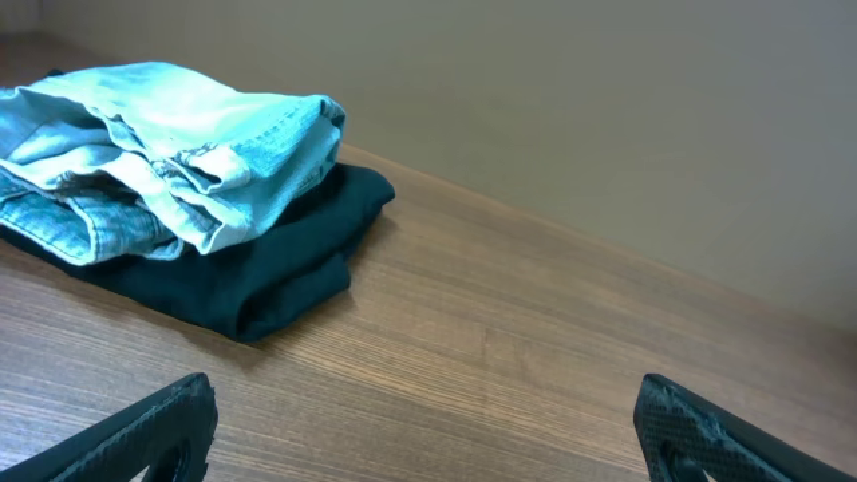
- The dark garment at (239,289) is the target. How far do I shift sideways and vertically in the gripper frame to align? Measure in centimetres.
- Left by 11.7 cm; down by 7.2 cm
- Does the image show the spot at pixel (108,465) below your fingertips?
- Yes
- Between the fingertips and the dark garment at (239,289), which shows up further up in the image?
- The dark garment at (239,289)
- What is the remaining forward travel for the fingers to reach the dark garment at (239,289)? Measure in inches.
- 6.2 in
